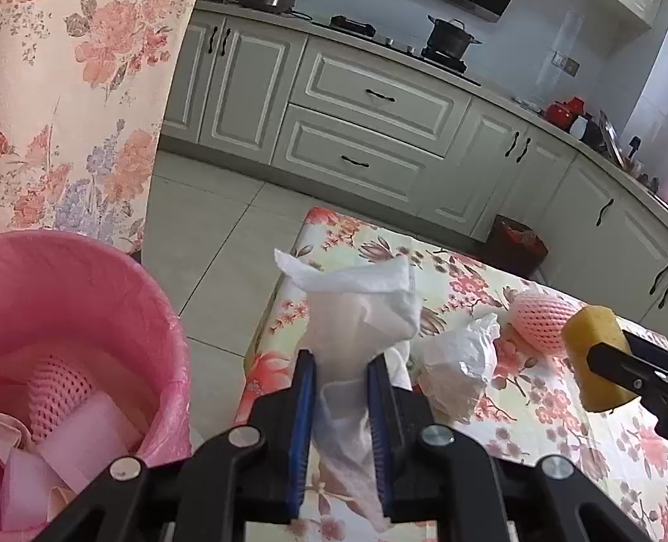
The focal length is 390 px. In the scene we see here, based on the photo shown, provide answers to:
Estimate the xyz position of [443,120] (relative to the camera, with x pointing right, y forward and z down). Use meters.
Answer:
(0.476, 1.581, -0.658)

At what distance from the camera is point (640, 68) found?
135.8 centimetres

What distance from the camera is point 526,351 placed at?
0.447m

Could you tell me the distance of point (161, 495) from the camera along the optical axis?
0.065 m

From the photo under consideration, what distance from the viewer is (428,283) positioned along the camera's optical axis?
1.624 ft

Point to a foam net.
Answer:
(56, 388)

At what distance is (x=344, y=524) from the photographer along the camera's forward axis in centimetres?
23.4

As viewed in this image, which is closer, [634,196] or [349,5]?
[634,196]

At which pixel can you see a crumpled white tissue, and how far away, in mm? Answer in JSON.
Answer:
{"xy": [360, 316], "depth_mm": 118}

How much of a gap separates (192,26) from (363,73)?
31.99 inches

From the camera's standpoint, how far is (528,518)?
0.061 m

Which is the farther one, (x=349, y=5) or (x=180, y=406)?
(x=349, y=5)

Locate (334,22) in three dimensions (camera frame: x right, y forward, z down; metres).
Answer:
(-0.002, 1.546, -1.145)

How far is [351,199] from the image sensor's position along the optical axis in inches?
73.34

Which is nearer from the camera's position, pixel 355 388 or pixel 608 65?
pixel 355 388

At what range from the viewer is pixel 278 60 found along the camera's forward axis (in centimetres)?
150.9

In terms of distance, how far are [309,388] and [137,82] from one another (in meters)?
0.537

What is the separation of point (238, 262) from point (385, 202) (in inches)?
31.60

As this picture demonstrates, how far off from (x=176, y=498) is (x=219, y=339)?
1.085 m
